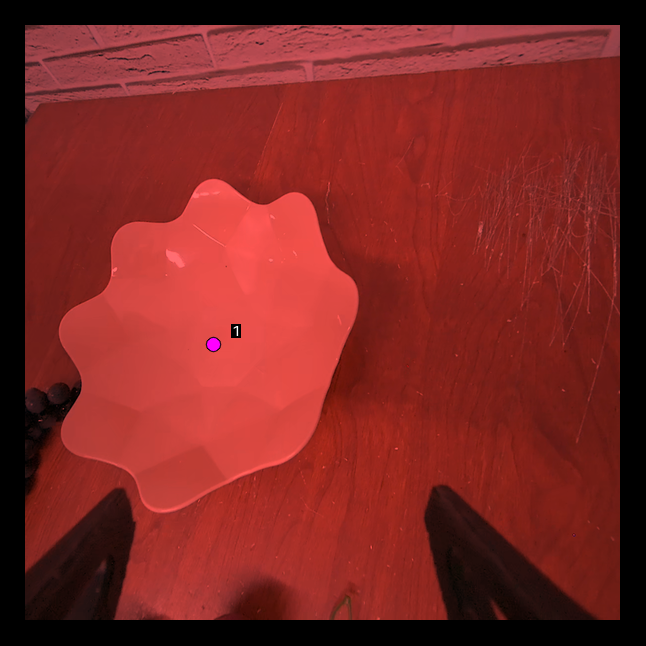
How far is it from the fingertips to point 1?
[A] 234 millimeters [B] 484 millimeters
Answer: A
